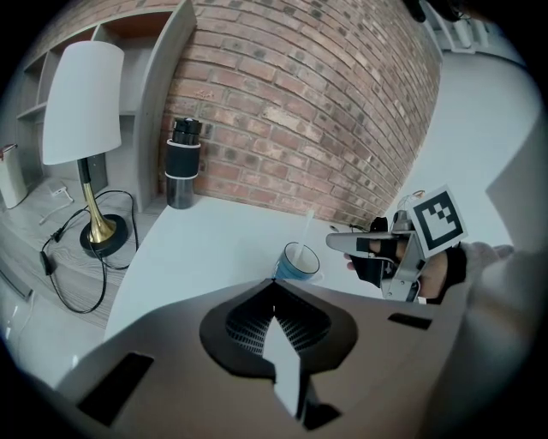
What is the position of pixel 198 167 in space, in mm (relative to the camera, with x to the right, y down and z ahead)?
(-212, -144, 325)

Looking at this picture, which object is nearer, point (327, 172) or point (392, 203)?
point (327, 172)

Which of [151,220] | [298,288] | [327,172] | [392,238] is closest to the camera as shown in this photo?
[298,288]

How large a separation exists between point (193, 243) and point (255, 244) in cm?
16.2

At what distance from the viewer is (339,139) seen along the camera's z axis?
44.2cm

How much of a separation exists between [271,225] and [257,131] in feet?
1.06

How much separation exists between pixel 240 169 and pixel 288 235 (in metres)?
0.29

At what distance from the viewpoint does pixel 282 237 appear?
43.2cm

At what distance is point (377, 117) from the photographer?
400mm

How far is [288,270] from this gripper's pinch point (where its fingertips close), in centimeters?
11.4

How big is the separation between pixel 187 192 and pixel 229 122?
0.817ft

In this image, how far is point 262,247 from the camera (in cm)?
36.3

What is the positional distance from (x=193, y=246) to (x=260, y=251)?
0.558 ft

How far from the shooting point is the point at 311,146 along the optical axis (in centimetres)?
43.8

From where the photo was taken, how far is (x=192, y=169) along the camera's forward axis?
29.9cm

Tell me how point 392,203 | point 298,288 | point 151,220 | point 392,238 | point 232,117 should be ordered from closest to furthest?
point 298,288 < point 392,238 < point 151,220 < point 232,117 < point 392,203

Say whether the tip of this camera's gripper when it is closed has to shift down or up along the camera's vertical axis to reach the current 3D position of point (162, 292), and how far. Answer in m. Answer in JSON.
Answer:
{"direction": "down", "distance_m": 0.077}

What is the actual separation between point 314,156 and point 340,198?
0.28 meters

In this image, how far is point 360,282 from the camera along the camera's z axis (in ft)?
1.27

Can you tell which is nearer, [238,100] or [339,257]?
[238,100]

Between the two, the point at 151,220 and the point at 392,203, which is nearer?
the point at 151,220

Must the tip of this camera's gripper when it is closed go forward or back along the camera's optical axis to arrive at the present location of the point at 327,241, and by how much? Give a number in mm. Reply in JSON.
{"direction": "forward", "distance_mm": 94}

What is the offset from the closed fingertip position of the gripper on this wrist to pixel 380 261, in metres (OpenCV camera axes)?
(0.155, 0.013, 0.048)

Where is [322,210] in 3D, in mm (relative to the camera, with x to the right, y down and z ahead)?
(254, -40, 643)

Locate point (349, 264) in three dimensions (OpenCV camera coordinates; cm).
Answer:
(13.9, 8.4, 20.8)

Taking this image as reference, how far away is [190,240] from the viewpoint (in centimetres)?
28.0

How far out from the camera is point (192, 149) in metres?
0.27
